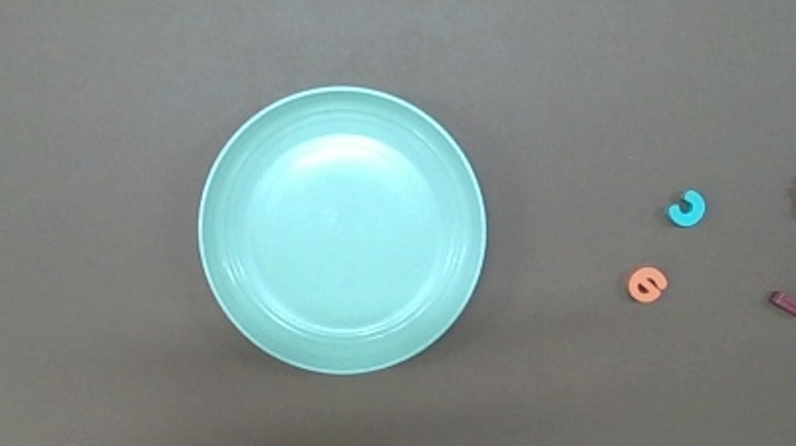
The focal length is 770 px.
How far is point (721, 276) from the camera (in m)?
0.551
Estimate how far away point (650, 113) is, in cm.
53.0
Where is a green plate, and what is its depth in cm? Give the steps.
Location: (340, 224)
Edges: (199, 230), (485, 230)
Apparent size = 485 − 199 = 286 px
Physical size ≈ 19.6 cm
Distance from the camera = focal length × physical size / apparent size = 770 × 19.6 / 286 = 52.8 cm
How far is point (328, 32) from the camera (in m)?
0.525
